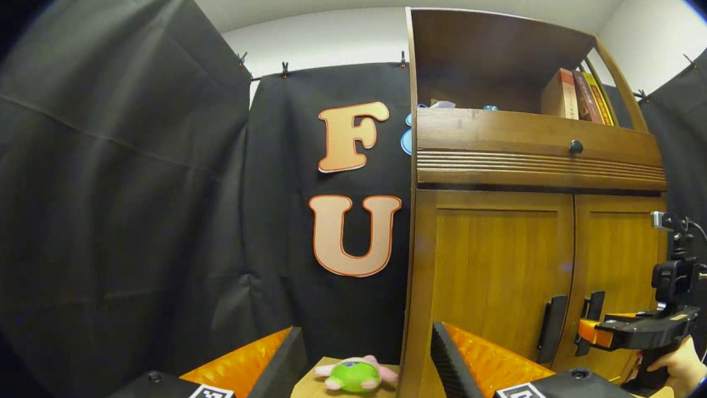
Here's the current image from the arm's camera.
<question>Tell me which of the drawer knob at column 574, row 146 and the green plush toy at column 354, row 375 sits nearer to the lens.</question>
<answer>Between the drawer knob at column 574, row 146 and the green plush toy at column 354, row 375, the one closer to the camera is the drawer knob.</answer>
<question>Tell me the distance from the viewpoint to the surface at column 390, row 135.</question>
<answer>The distance between the camera and the surface at column 390, row 135 comes out to 105.2 cm.</answer>
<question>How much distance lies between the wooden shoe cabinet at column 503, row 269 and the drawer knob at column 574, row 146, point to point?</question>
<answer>From the wooden shoe cabinet at column 503, row 269 to the drawer knob at column 574, row 146 it is 28.3 cm.</answer>
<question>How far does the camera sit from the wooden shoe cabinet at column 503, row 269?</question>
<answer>The distance between the camera and the wooden shoe cabinet at column 503, row 269 comes out to 38.3 cm.</answer>
